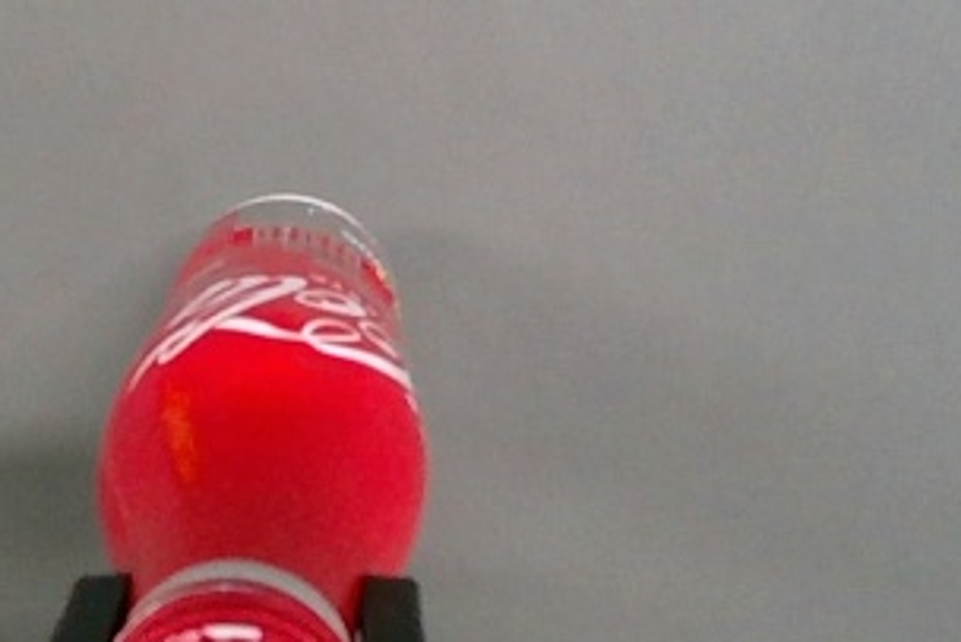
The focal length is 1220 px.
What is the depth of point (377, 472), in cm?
16.2
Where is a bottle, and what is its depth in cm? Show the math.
Location: (260, 482)
Edge pixels: (109, 548), (405, 559)
Apparent size = sqrt((405 - 109)**2 + (559 - 548)**2) = 296 px
Real size ~ 3.9 cm
Distance = focal length * real size / apparent size = 1220 * 3.9 / 296 = 16.1 cm
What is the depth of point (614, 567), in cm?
35.0
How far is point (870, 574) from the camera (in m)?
0.35
